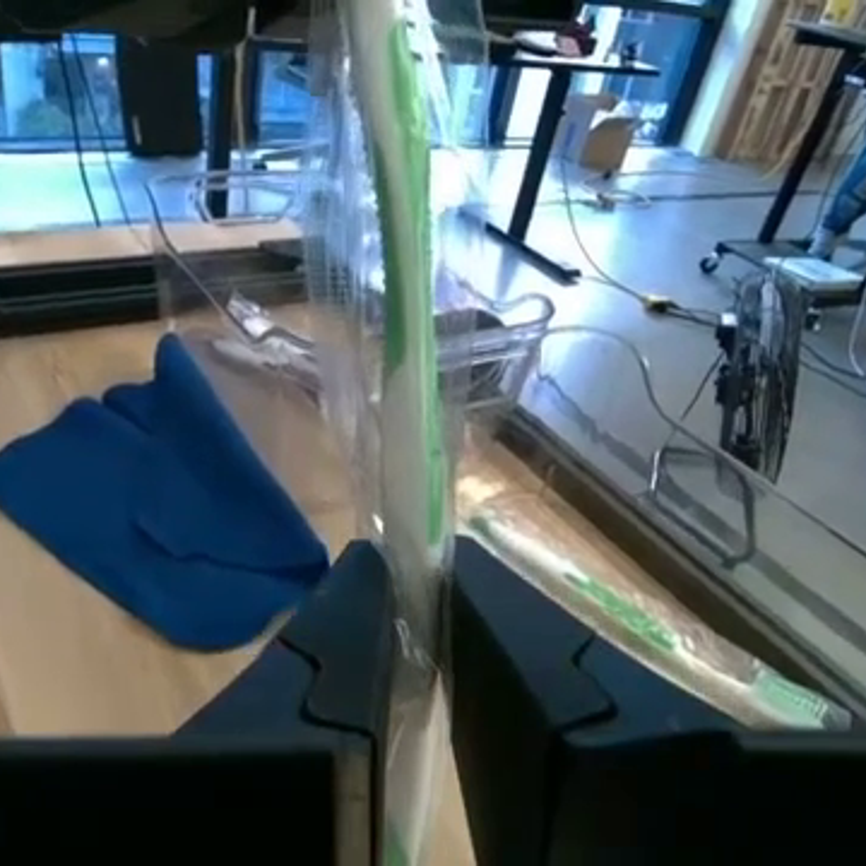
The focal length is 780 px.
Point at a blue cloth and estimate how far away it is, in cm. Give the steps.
Position in the image: (171, 503)
Endpoints: (80, 577), (255, 454)
Size in the image = √((255 − 80)² + (577 − 454)²) = 214 px
Actual size ≈ 11.3 cm
Depth = focal length × actual size ÷ size in the image = 780 × 11.3 ÷ 214 = 41.2 cm
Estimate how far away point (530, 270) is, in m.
3.261
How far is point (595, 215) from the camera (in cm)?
389.9
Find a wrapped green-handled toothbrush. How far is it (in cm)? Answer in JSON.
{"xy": [388, 265], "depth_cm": 9.7}
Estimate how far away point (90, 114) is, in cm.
336.4
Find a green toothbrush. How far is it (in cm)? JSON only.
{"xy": [655, 631], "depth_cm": 37.8}
